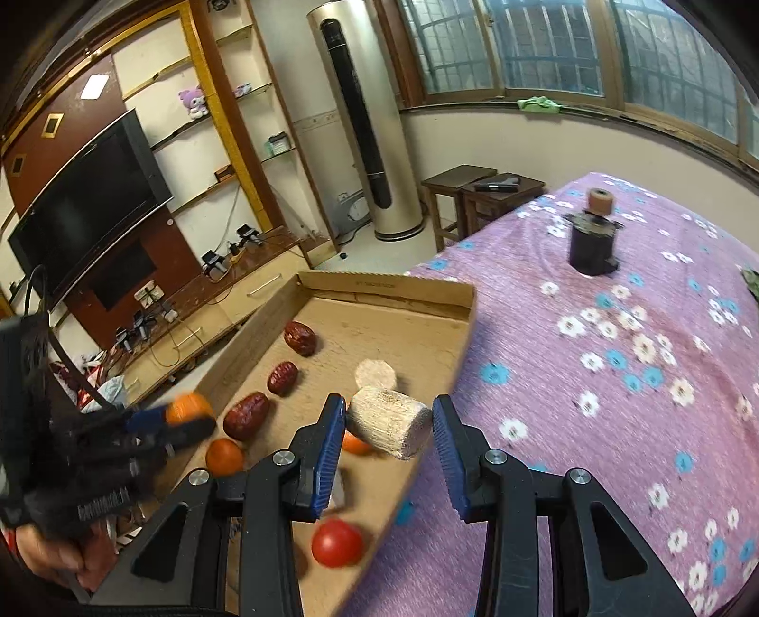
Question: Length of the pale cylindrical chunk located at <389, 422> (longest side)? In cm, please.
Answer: That's around 3.6 cm.

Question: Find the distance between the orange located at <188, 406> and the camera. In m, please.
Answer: Its depth is about 0.151 m.

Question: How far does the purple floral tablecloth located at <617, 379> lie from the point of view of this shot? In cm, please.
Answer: The purple floral tablecloth located at <617, 379> sits about 18.3 cm away.

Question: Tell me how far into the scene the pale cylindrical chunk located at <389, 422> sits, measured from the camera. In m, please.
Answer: Looks like 0.111 m.

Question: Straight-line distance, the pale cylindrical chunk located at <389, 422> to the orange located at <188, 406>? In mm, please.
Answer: I'd say 136 mm.

